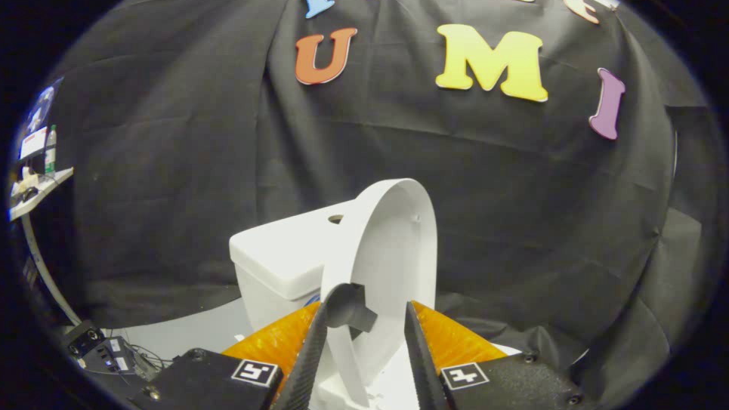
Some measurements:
1. Of the two, the tank at 280,263 and the point at 217,220, which one is farther back? Reply in plain English.
Between the tank at 280,263 and the point at 217,220, the greater distance from the camera belongs to the point at 217,220.
2. Need depth of the point at 530,305 from the camera. Reply in plain English.
The estimated depth of the point at 530,305 from the camera is 805 mm.
3. Please tell me whether the point at 537,77 or the point at 484,297 is farther from the camera. Reply in plain English.
In this photo, of the point at 537,77 and the point at 484,297, the more distant one is the point at 484,297.
4. Say the depth of the point at 520,140. Reply in plain English.
Measured from the camera, the point at 520,140 is 699 mm away.
5. The point at 252,201 or the point at 488,148, which one's closer? Reply in plain English.
Between the point at 488,148 and the point at 252,201, the lens is nearest to the point at 488,148.
6. Roughly how far is the tank at 280,263 from the point at 488,148 in the actual scene? Reply in plain English.
distance from the tank at 280,263 to the point at 488,148 is roughly 809 mm
